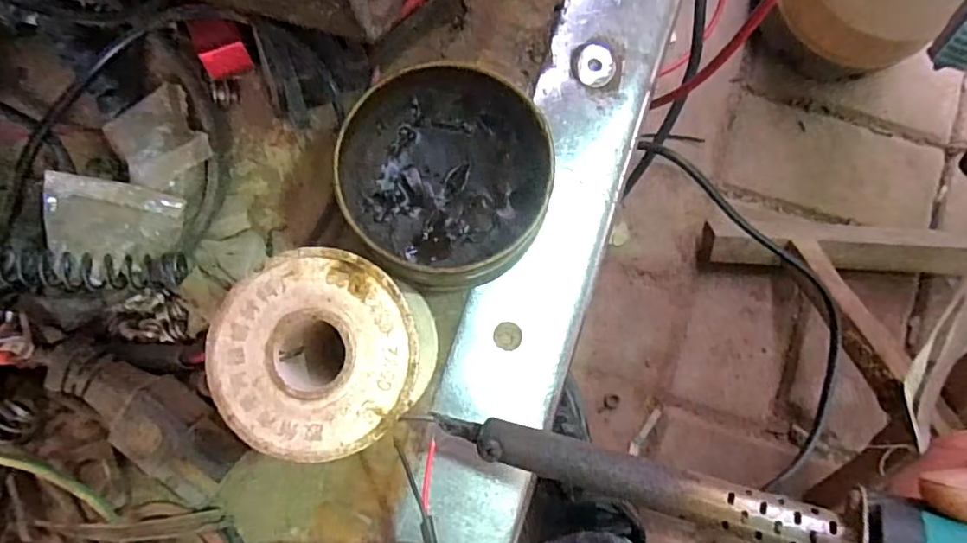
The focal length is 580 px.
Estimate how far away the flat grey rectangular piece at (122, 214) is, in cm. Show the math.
Edge pixels: (42, 208), (183, 230)
Physical size ~ 4.6 cm
Size in the image = sqrt((183 - 42)**2 + (230 - 208)**2) = 143 px
Depth = focal length * physical size / size in the image = 580 * 4.6 / 143 = 18.7 cm
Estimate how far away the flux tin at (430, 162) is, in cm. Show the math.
Edge pixels: (444, 61), (444, 291)
Physical size ~ 7.3 cm
Size in the image = 291 - 61 = 230 px
Depth = focal length * physical size / size in the image = 580 * 7.3 / 230 = 18.4 cm
